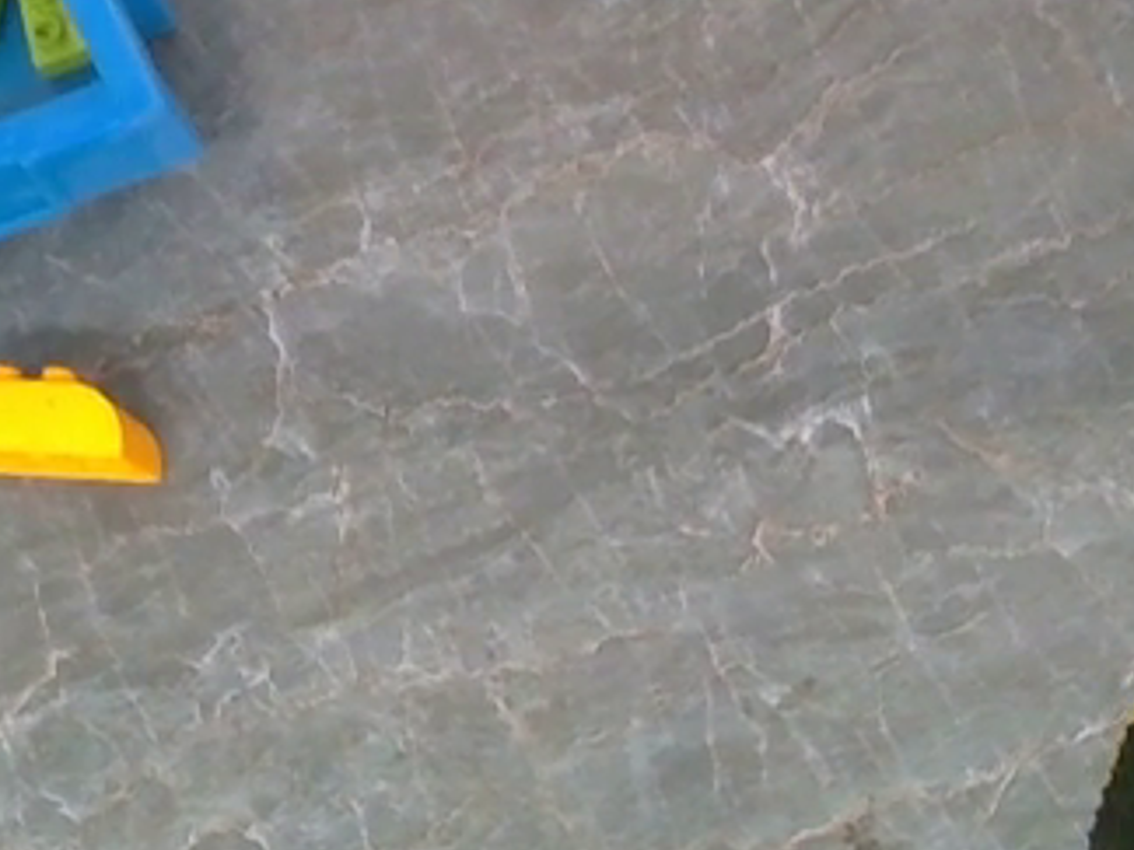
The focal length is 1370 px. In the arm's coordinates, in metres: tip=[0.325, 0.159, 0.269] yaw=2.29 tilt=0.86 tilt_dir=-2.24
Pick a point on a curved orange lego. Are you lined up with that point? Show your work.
Curved orange lego: pixel (5, 421)
Going straight down, the gripper lands at: (631, 794)
Offset right in the image: about -0.155 m
Offset up in the image: about 0.090 m
Image right, in the arm's axes = (cos(yaw), sin(yaw)) = (cos(2.29), sin(2.29)) = (-0.659, 0.752)
Image up, in the arm's axes = (-sin(yaw), cos(yaw)) = (-0.752, -0.659)
Move = offset right * image right + offset up * image up = -0.155 * (-0.659, 0.752) + 0.090 * (-0.752, -0.659) = (0.034, -0.176) m
New position = tip + move = (0.325, 0.159) + (0.034, -0.176) = (0.359, -0.017) m
Distance to move = sqrt(0.034^2 + (-0.176)^2) = 0.179 m
Lined up (within 0.02 m)? 0.179 >= 0.02, so no
